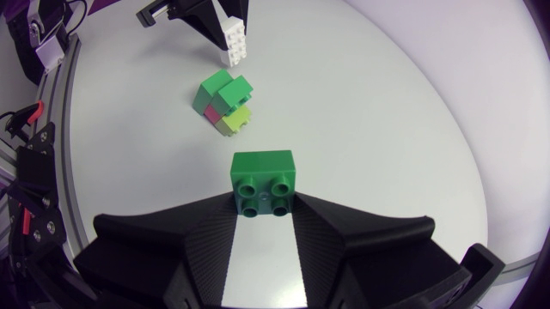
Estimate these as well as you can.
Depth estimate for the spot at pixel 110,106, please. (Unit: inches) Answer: 8.2 inches
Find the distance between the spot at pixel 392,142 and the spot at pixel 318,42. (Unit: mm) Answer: 248 millimetres
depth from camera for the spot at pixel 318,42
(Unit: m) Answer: 0.361 metres
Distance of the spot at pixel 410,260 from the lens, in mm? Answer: 32 millimetres
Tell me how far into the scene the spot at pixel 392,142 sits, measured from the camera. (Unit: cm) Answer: 28.4 centimetres
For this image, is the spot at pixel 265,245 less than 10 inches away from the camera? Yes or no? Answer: yes
